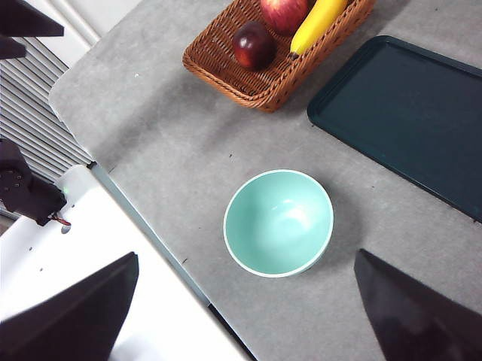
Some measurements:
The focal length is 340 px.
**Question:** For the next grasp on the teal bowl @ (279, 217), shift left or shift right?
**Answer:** Right.

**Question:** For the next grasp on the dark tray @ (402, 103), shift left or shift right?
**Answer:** Right.

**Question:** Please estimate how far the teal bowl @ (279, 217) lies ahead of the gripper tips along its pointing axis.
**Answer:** Approximately 26.1 centimetres.

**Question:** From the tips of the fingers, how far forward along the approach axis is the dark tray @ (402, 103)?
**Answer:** Approximately 32.4 centimetres.

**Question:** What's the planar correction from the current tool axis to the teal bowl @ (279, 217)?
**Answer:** Right by 3.8 centimetres and down by 11.9 centimetres.

